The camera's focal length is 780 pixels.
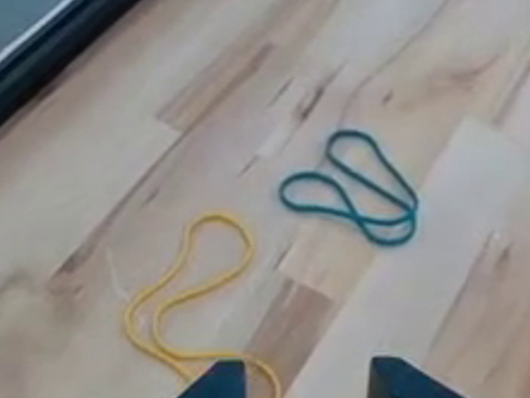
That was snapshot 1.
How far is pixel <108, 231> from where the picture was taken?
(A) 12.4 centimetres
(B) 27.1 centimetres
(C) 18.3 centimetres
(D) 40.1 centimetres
D
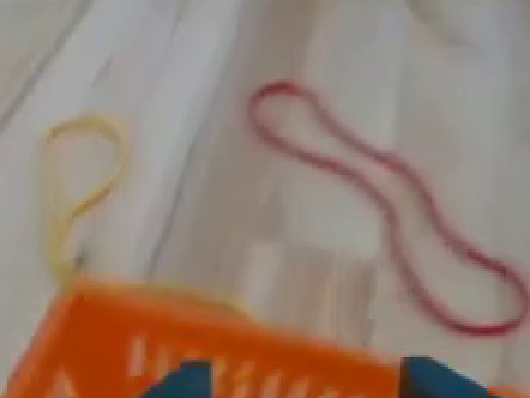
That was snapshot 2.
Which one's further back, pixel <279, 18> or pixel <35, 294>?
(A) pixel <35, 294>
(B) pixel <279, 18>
B
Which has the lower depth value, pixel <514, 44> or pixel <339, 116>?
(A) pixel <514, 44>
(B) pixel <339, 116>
B
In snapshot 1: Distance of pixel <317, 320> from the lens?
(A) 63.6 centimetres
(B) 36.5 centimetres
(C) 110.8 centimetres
B
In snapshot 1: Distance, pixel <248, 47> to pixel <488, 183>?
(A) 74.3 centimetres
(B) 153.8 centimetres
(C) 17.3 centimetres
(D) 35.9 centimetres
C
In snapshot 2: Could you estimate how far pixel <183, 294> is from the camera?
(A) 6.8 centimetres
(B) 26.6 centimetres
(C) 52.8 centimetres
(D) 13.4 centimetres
B
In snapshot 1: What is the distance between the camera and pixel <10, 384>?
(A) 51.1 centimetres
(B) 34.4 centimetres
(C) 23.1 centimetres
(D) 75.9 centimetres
B
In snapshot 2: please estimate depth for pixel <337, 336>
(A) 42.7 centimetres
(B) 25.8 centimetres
B
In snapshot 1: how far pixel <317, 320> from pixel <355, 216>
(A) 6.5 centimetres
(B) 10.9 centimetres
A
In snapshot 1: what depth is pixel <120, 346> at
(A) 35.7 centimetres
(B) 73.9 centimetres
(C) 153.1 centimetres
A
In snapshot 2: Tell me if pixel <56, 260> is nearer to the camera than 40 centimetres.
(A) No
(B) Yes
B
